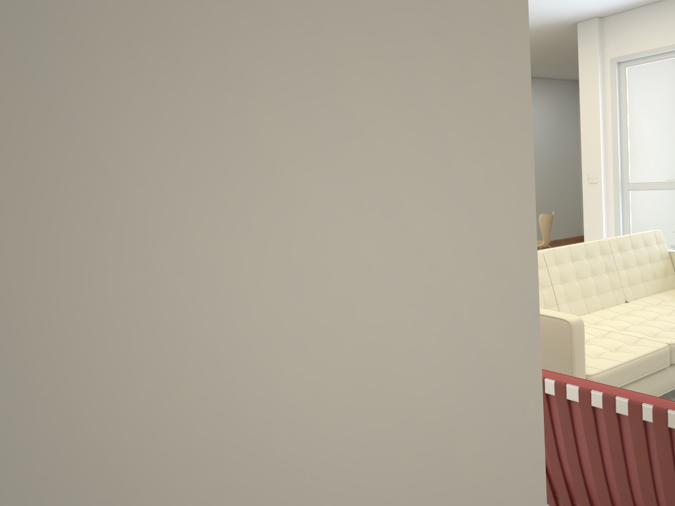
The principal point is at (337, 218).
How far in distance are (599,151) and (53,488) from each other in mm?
7284

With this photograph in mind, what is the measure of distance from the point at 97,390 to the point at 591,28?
7479 millimetres

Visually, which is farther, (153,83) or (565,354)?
(565,354)

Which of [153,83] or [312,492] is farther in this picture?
[312,492]

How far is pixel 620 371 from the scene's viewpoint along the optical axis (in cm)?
308

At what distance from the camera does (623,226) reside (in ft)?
22.3

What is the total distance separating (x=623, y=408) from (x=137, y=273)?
1.76 metres

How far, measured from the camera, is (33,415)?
320 mm

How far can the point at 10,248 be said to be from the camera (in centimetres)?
31

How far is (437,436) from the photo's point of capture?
1.60ft

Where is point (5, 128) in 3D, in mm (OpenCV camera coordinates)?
(-176, -48, 310)

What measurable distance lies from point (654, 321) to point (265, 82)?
164 inches

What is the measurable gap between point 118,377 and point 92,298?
50 millimetres

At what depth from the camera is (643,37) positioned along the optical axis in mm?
6353

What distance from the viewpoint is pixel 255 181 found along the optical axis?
1.28ft

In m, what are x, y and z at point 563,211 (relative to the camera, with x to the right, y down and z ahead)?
(4.43, -0.13, 11.44)

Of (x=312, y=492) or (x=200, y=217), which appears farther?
(x=312, y=492)

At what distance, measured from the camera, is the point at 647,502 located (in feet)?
5.81

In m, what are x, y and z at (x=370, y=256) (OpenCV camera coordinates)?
(0.03, 0.03, 0.44)

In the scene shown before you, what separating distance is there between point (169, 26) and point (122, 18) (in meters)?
0.03

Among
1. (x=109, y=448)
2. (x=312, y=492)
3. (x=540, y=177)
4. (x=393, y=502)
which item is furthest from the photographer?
(x=540, y=177)

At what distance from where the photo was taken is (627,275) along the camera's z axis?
4.50 meters

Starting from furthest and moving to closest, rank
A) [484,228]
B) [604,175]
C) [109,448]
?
[604,175], [484,228], [109,448]
